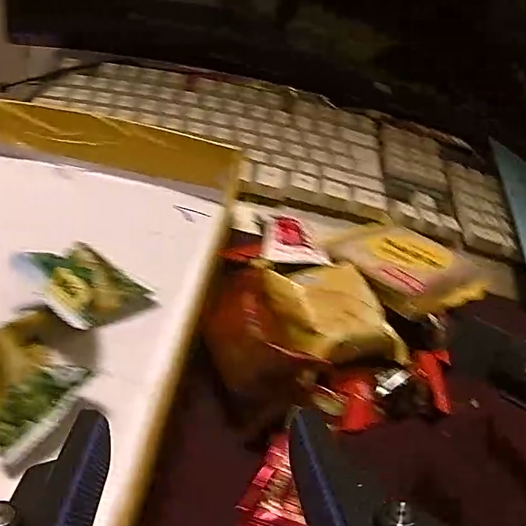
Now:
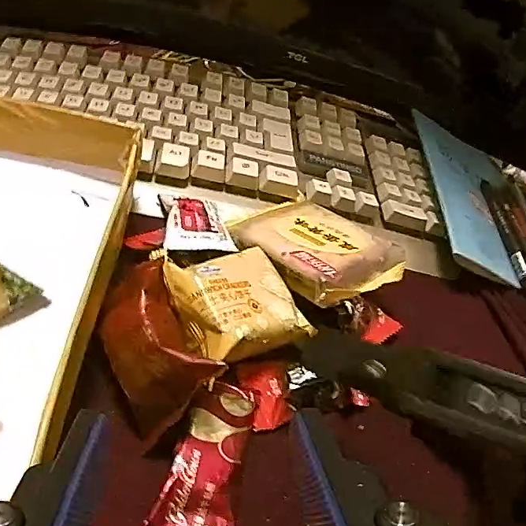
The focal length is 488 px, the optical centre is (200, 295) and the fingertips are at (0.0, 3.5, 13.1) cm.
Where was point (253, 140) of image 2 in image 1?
[343, 165]
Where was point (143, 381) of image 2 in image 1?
[249, 376]
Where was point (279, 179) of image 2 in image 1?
[367, 202]
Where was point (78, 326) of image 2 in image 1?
[183, 326]
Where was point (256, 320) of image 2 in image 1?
[350, 326]
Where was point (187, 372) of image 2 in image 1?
[291, 370]
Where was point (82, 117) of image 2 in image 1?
[184, 137]
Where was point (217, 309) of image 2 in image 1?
[316, 314]
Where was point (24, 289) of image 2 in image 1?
[134, 289]
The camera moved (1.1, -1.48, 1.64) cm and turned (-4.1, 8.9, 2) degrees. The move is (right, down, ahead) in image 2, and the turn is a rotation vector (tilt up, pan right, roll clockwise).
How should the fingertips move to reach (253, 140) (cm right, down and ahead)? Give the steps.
Same point in image 1: (343, 165)
Lens distortion: too large to triangulate
Estimated depth: about 33.8 cm
Right of the camera: about 3.8 cm
Down from the camera: about -11.2 cm
Offset = (right, down, depth) - fingertips = (3.8, -11.2, 33.8) - (0.0, 3.5, 13.1) = (3.8, -14.7, 20.7) cm
Would closing now pinch that exact spot? no
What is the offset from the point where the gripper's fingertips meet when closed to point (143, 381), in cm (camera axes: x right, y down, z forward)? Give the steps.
Same point in image 1: (249, 376)
Lens distortion: small
With the camera's turn undone = (249, 376) rotated by (4.1, -8.9, -2) degrees = (175, 340)
Parallax in y = 340 - 381 = -41 px
Pixels from centre = 340 - 295 = 45 px
Depth = (focal length * move down - pixels from centre * move ahead) / parallax = (488 * (-1.48) - 45 * 1.64) / (-41) = (-722.24 - 73.8) / (-41) = -796.04 / (-41) = 19.4 cm
Right of the camera = (x - centre x) * depth / focal length = (143 - 200) * 19.4 / 488 = -2.3 cm
Down from the camera = (y - centre y) * depth / focal length = (381 - 295) * 19.4 / 488 = 3.4 cm
Offset = (right, down, depth) - fingertips = (-2.3, 3.4, 19.4) - (0.0, 3.5, 13.1) = (-2.3, -0.1, 6.3) cm
Would closing now pinch that exact spot? no
